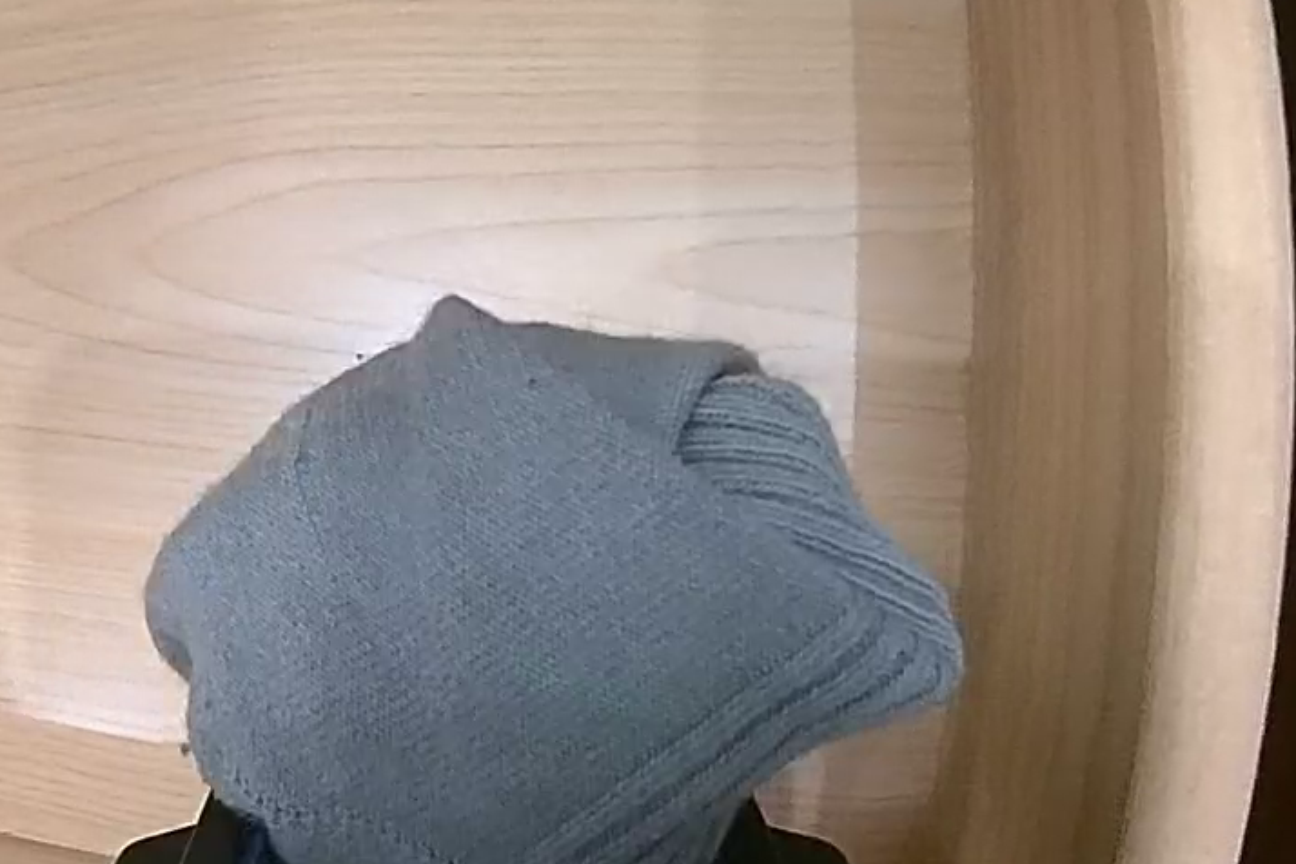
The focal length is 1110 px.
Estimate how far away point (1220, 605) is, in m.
0.09
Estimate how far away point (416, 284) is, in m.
0.18
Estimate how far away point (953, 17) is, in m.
0.16
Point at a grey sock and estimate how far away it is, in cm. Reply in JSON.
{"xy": [529, 589], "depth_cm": 8.9}
